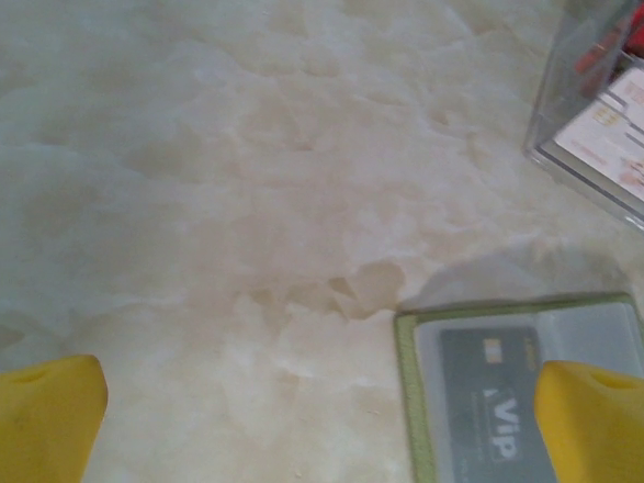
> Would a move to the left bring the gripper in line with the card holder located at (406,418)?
Nope.
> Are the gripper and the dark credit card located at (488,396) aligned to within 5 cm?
Nope.
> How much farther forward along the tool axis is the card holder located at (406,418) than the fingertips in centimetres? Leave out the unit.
6.6
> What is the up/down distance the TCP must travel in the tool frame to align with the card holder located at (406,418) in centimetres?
down 9.1
